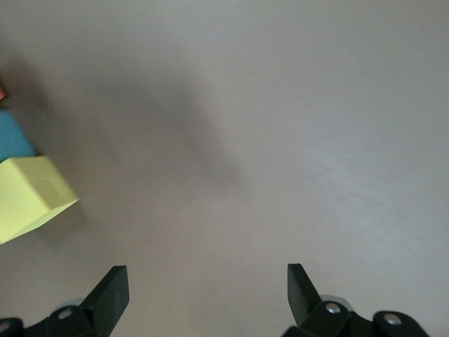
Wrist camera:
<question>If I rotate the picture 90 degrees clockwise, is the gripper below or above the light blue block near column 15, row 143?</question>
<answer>Below</answer>
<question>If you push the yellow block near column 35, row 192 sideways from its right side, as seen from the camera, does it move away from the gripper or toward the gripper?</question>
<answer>Away from the gripper</answer>
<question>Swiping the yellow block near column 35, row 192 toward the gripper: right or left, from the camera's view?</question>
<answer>Right</answer>
